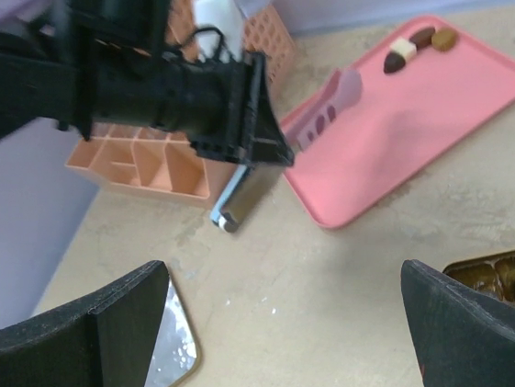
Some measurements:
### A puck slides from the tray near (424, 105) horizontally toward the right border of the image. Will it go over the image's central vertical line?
no

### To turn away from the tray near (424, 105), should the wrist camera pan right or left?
left

